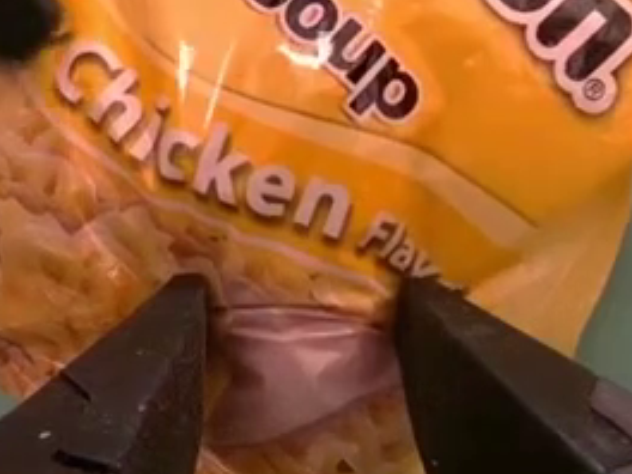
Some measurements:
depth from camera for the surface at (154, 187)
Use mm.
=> 108
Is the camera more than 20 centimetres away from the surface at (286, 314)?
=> No.
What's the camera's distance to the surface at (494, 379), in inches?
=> 3.2
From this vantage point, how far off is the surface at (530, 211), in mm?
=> 107
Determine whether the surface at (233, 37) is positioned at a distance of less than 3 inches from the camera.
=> No.
